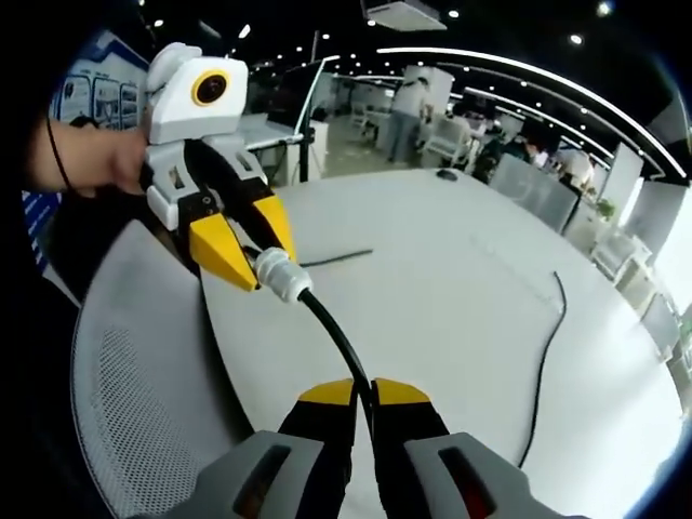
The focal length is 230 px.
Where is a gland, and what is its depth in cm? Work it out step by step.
Pixel: (279, 273)
Opposite edges: (271, 288), (293, 261)
Size in pixels = √((293 − 271)² + (288 − 261)²) = 35 px
Physical size ≈ 1.8 cm
Depth = focal length × physical size / size in pixels = 230 × 1.8 / 35 = 11.8 cm
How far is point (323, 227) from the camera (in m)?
0.481
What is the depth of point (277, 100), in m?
0.613
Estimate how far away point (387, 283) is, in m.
0.378
